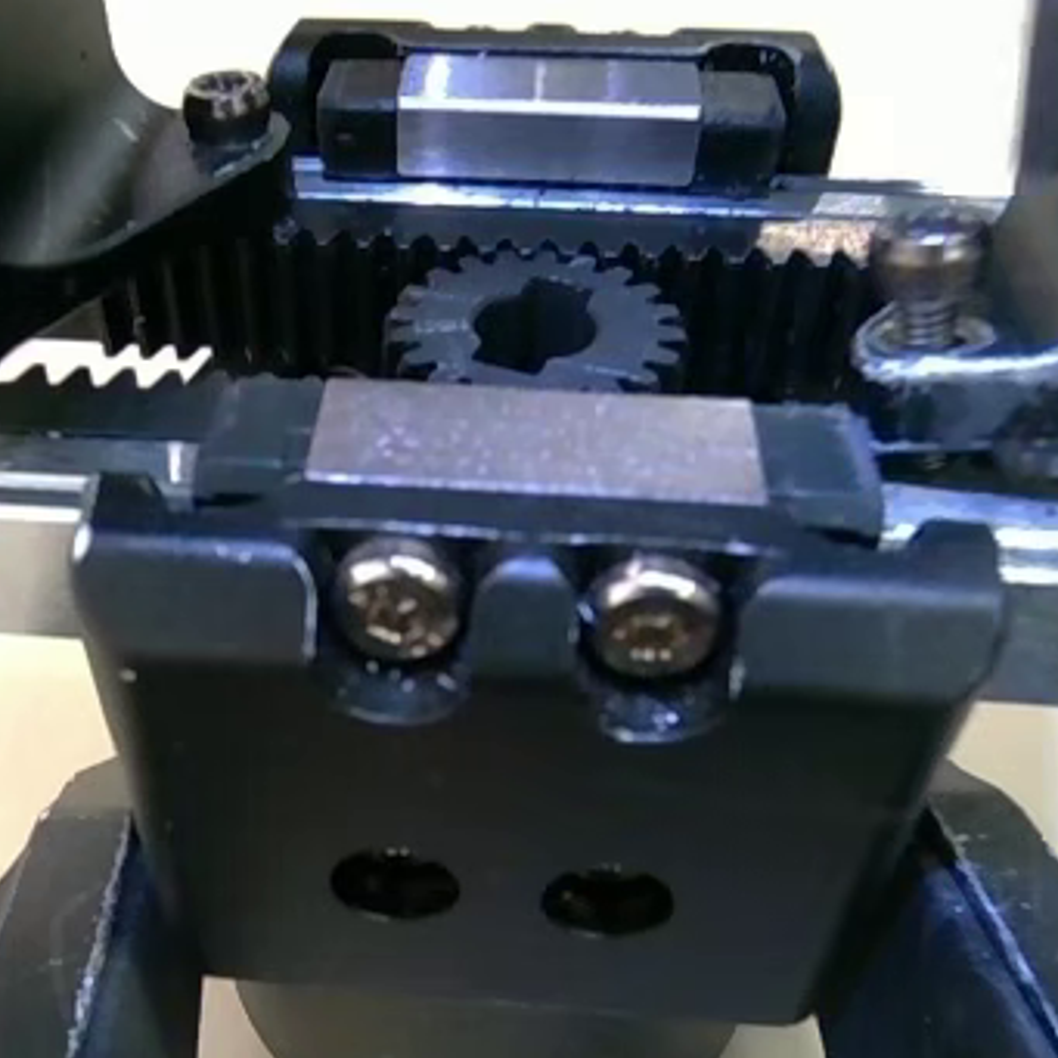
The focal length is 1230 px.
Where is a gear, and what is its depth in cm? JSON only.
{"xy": [553, 321], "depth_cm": 7.5}
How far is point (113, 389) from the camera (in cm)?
6.6
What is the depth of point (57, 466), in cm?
6.2
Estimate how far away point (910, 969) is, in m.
0.070
